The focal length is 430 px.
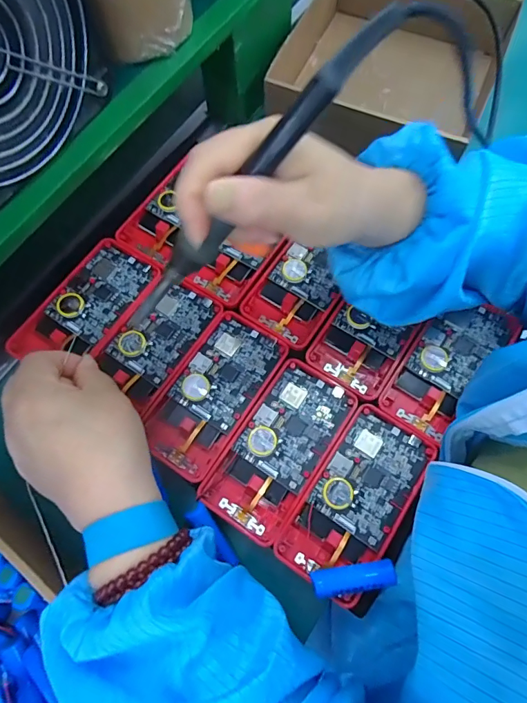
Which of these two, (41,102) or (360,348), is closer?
(41,102)

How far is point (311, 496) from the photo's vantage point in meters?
0.291

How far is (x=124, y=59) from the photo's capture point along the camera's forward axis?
307 millimetres

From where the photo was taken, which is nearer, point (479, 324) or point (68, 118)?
point (68, 118)

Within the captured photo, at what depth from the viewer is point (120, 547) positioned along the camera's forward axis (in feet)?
0.723

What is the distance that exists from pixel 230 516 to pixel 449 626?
15.2 centimetres

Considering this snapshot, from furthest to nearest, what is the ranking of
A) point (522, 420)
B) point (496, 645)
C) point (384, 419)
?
1. point (384, 419)
2. point (522, 420)
3. point (496, 645)

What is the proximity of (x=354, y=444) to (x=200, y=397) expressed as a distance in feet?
0.383

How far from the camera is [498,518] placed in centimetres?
18.8

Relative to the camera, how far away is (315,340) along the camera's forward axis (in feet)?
1.097

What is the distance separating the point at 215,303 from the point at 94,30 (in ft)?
0.655

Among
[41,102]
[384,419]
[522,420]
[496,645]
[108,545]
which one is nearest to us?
[496,645]

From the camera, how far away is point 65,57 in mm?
251

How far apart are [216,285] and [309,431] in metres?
0.140

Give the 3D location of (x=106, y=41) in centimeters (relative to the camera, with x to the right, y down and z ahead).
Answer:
(-10.8, -21.4, 29.6)

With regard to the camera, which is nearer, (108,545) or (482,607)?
(482,607)

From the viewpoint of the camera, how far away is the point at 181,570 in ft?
0.682

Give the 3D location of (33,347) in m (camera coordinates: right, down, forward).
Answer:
(-0.181, -0.003, 0.335)

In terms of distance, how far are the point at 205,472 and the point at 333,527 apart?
9.5 cm

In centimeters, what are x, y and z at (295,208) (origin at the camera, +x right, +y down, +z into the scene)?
(1.5, -6.9, 20.6)

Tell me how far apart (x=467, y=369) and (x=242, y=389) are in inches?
6.68

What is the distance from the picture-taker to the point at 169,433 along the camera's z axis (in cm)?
31.3

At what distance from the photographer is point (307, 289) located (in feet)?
1.137
